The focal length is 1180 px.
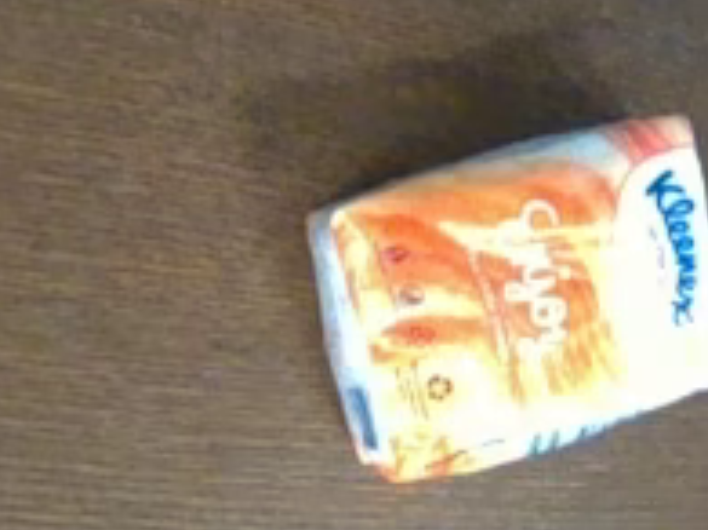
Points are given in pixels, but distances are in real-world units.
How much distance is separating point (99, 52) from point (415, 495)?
0.11 meters

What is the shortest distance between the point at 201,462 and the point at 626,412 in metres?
0.08

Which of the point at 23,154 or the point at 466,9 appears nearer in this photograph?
the point at 23,154

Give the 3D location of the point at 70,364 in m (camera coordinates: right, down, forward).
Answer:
(-0.053, 0.019, 0.220)

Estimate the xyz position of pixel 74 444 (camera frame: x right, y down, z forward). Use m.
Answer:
(-0.052, 0.034, 0.220)

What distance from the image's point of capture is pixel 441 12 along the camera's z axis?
0.24 meters

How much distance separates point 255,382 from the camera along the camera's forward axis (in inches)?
9.05

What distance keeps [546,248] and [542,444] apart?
0.04 m

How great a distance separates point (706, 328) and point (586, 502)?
0.155ft

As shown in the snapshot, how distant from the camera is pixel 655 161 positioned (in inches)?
8.79

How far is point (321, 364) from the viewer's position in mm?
233

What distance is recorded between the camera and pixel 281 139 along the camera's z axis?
0.759 ft

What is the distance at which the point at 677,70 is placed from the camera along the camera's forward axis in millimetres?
255

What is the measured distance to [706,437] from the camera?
0.26 meters

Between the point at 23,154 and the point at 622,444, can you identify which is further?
the point at 622,444

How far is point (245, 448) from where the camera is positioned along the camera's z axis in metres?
0.23

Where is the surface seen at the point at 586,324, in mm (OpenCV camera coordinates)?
(43, 11, 220)

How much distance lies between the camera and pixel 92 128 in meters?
0.22

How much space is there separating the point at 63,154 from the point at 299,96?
4.7 cm

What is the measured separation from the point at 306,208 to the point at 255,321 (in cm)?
2.4
